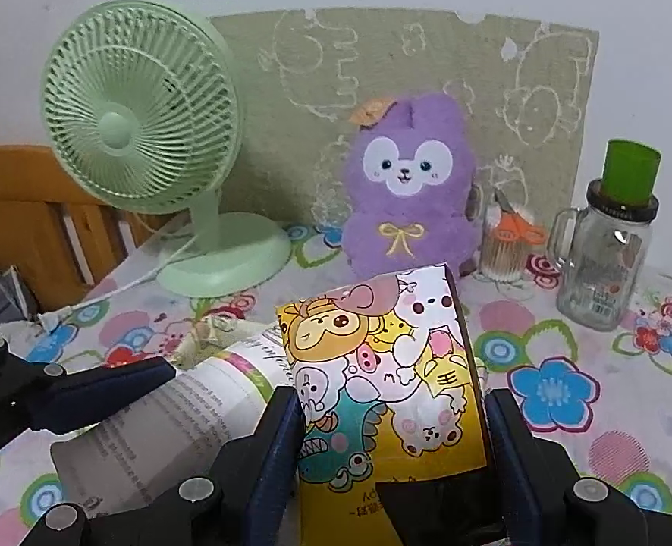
In terms of distance from the camera, by what margin does the ribbed green desk fan near <145, 135> exceed the yellow cartoon-printed pouch near <387, 378>? Answer in a sentence. The offset in depth of the ribbed green desk fan near <145, 135> relative to the yellow cartoon-printed pouch near <387, 378> is 26 cm.
In terms of distance from the camera, by what margin does the flowered tablecloth near <578, 392> exceed pixel <415, 537>? Answer in a sentence. The offset in depth of the flowered tablecloth near <578, 392> relative to pixel <415, 537> is 28 cm.
In terms of distance from the camera, by what margin does pixel <421, 178> exceed pixel <199, 484>? Answer in a sentence. The offset in depth of pixel <421, 178> relative to pixel <199, 484> is 37 cm.
